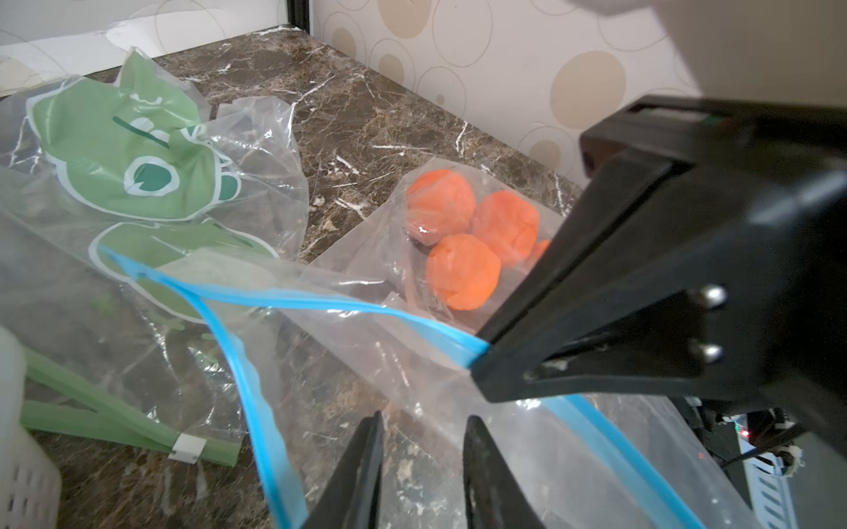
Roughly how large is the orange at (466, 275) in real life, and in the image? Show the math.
True size: about 6.8 cm
Edge pixels: (436, 245), (488, 298)
Size in the image = sqrt((488 - 436)^2 + (298 - 245)^2) = 74 px
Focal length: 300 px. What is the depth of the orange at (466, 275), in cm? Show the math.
Distance = focal length * true size / size in the image = 300 * 6.8 / 74 = 27.6 cm
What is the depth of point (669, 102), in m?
0.101
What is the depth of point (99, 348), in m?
0.161
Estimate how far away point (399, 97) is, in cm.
49.3
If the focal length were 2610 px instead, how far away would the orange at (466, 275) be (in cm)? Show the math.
Distance = focal length * true size / size in the image = 2610 * 6.8 / 74 = 239.8 cm
